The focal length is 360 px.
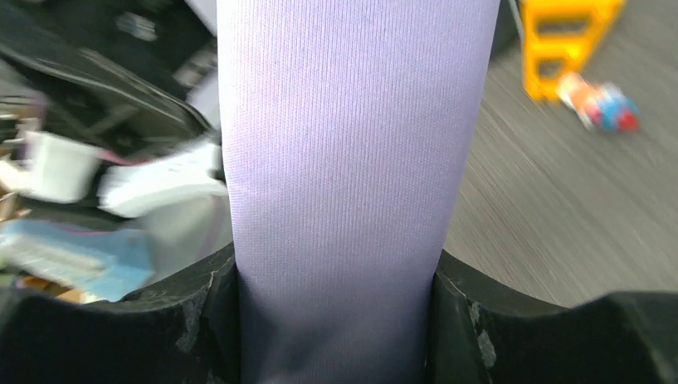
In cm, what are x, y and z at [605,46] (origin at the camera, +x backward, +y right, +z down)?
(-38.9, 29.7, -16.3)

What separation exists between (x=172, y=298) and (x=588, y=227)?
382mm

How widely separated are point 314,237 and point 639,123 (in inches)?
15.90

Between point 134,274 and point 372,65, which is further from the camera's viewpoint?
point 134,274

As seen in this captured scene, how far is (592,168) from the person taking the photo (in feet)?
1.160

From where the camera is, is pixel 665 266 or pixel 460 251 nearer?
pixel 665 266

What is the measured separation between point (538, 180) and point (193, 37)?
350 millimetres

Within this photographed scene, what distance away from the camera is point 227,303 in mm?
89

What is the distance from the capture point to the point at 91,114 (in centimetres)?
18.3

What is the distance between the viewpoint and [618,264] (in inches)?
12.43

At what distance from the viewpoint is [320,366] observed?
0.103 meters

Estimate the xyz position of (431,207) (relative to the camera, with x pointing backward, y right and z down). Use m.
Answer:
(-0.090, 0.023, 0.004)

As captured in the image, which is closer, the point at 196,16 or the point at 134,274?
the point at 196,16

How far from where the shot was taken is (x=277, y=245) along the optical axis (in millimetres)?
95

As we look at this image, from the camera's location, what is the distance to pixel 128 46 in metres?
0.202

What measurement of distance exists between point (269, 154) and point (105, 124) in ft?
0.482

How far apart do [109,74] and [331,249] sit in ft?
0.496

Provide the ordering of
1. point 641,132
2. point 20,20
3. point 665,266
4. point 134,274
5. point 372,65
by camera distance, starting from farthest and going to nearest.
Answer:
point 134,274 > point 641,132 > point 665,266 > point 20,20 > point 372,65

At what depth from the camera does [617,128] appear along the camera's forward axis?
13.93 inches

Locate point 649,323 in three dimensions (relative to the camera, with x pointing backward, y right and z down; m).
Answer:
(-0.033, 0.029, 0.012)

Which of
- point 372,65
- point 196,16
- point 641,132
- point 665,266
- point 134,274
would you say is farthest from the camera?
point 134,274

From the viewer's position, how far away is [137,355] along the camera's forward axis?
2.16 inches

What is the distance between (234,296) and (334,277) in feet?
0.087
